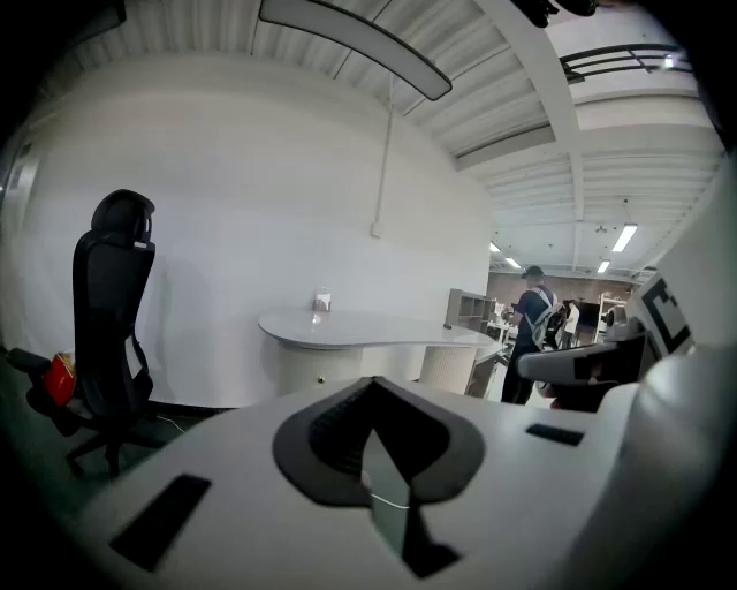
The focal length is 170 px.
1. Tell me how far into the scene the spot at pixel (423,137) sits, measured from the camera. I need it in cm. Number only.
125.9
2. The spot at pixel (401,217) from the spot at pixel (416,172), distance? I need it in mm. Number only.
476
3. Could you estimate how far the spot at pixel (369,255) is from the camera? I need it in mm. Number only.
1112
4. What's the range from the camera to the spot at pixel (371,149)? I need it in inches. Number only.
40.0
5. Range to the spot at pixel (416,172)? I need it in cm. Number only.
124.6
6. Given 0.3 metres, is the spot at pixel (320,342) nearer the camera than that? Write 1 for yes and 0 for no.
0
